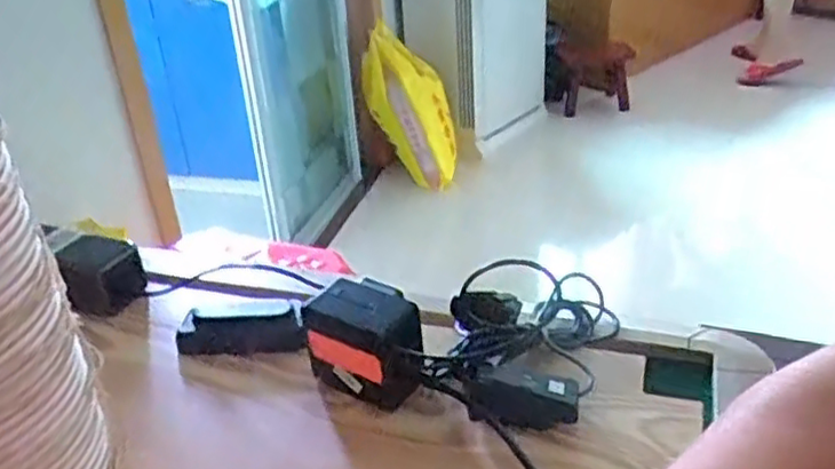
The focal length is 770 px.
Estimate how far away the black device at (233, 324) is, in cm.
64.2
